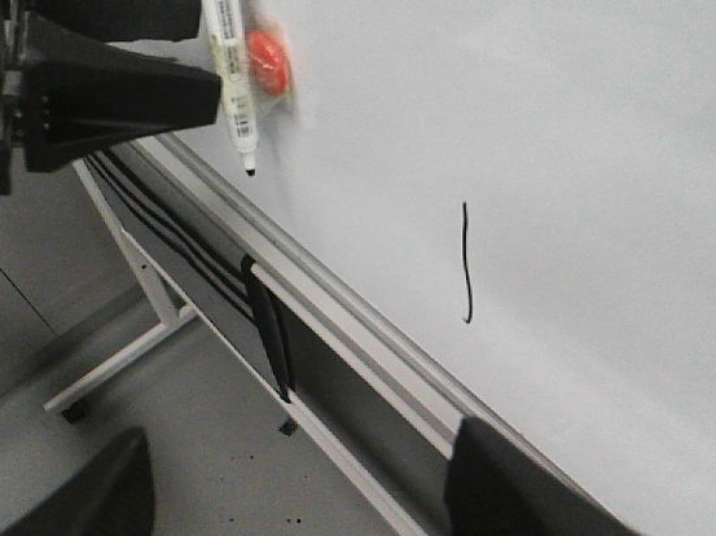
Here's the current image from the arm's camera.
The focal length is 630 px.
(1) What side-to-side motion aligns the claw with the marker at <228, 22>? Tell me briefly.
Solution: Should be 3.0 cm to the left.
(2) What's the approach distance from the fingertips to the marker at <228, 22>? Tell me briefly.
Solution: Around 18.3 cm forward.
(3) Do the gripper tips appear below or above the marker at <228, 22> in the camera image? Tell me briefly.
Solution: The gripper tips appear below the marker at <228, 22> in the camera image.
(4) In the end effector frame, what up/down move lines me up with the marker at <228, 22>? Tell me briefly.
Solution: Target offset 8.4 cm up.
